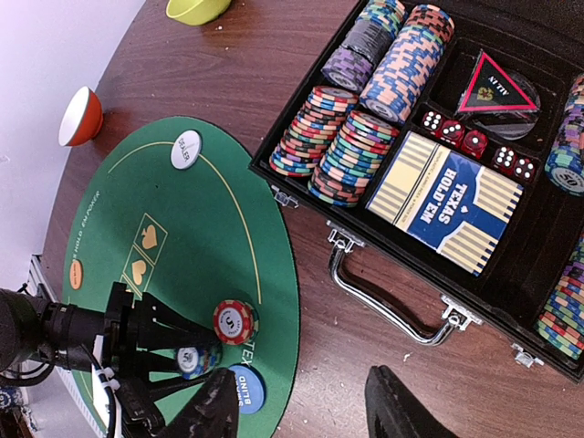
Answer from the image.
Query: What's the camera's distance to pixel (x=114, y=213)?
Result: Pixel (x=114, y=213) sits about 39.3cm away.
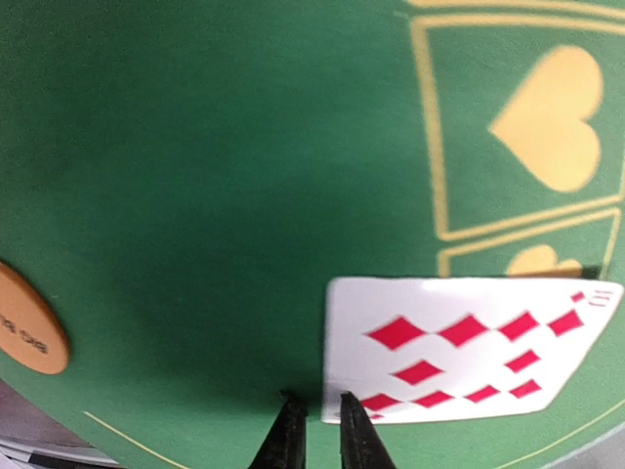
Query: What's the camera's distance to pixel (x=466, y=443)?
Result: Pixel (x=466, y=443) sits about 11.1cm away.
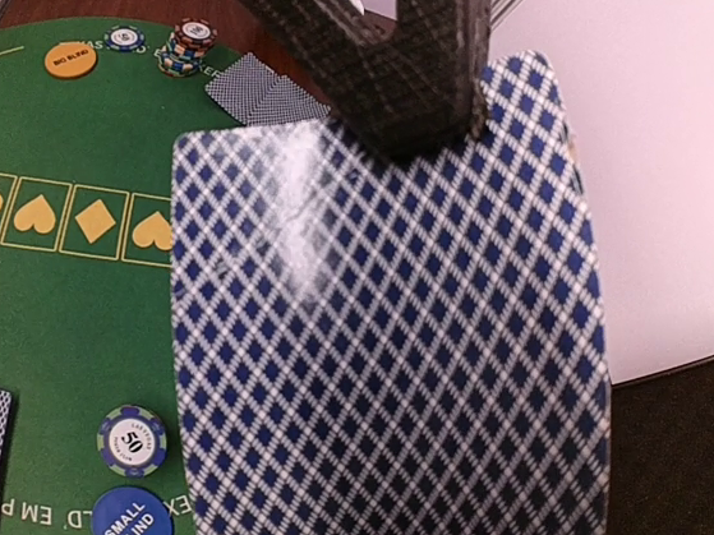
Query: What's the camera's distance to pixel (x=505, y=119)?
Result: Pixel (x=505, y=119) sits about 5.5cm away.
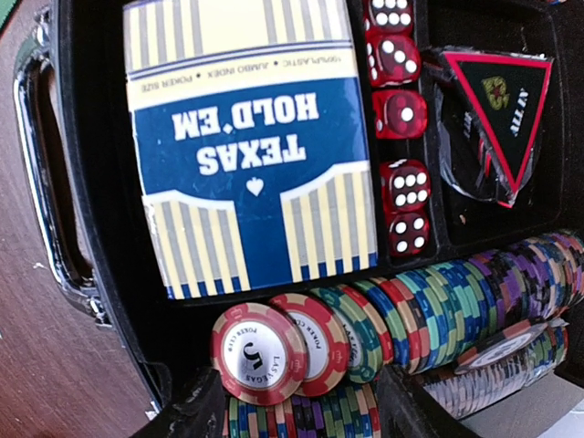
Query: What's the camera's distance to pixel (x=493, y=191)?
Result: Pixel (x=493, y=191) sits about 10.6cm away.
